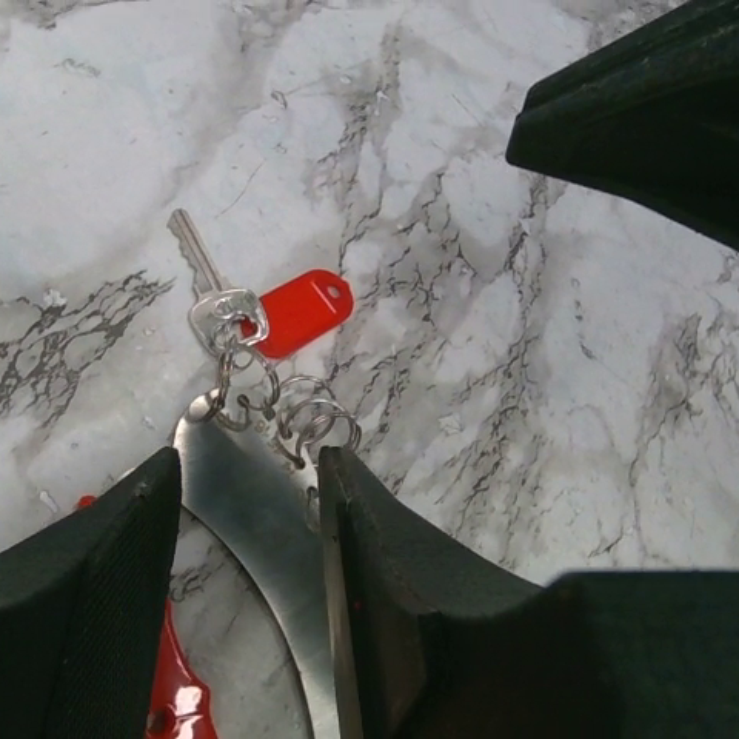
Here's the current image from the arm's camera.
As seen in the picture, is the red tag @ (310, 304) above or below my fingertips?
In the picture, the red tag @ (310, 304) is above the fingertips.

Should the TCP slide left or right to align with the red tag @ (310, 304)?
Hmm, right.

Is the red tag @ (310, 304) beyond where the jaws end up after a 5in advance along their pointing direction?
no

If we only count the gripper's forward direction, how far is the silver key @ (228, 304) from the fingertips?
About 7.8cm along the axis.

